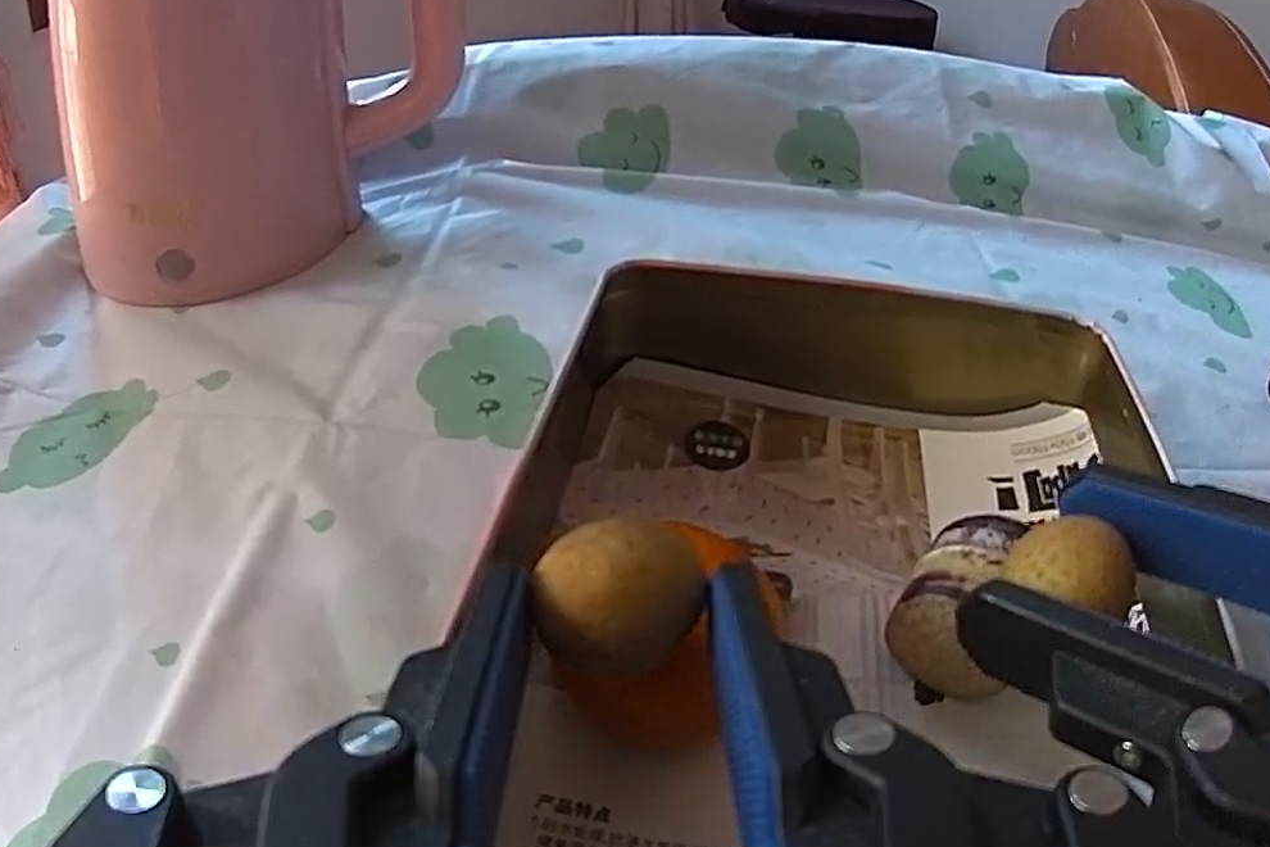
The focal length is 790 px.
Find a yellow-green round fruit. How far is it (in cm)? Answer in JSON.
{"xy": [621, 585], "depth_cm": 11.2}
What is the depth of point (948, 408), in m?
0.23
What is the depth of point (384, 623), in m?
0.17
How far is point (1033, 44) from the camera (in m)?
2.06
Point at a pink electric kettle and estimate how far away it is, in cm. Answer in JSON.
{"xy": [214, 134], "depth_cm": 27.0}
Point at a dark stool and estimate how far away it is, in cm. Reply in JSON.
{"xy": [756, 5], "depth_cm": 185.2}
